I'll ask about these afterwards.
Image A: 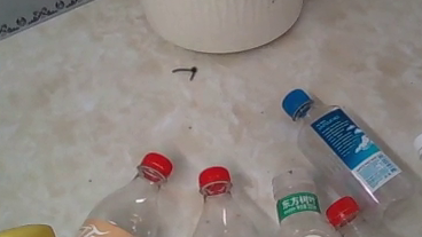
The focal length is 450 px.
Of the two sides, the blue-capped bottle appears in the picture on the right.
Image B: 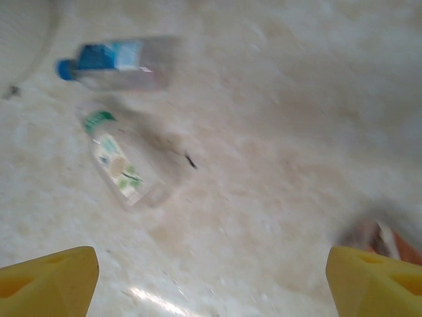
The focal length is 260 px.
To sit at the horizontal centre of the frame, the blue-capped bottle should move right.
